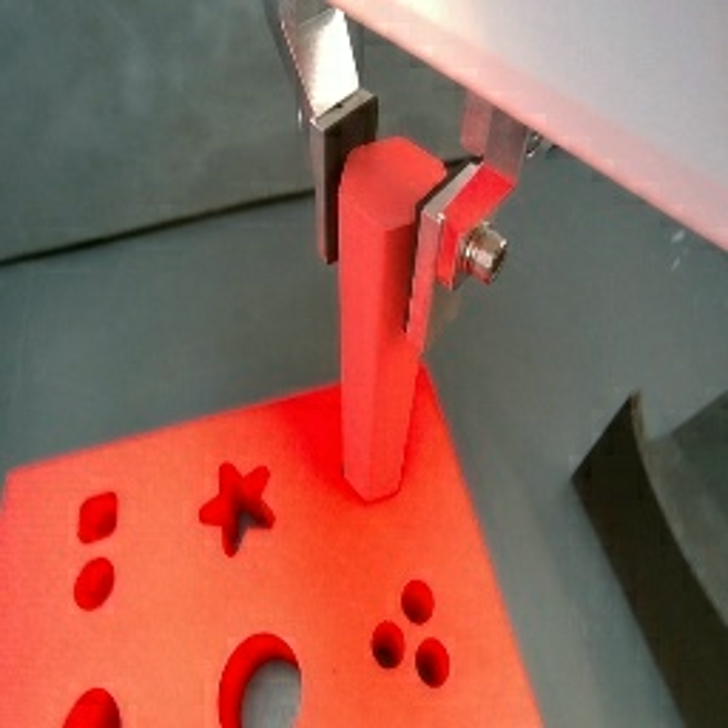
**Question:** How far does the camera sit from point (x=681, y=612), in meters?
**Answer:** The depth is 0.217 meters.

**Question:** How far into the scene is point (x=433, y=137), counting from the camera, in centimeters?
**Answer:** I'd say 42.5 centimeters.

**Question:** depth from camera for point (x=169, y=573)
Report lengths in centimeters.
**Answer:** Its depth is about 20.7 centimeters.

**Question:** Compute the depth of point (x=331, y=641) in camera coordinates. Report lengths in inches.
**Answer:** Looks like 7.7 inches.

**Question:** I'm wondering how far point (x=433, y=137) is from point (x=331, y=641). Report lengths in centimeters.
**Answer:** Around 35.3 centimeters, point to point.

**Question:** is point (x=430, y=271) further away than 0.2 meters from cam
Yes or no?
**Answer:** No.

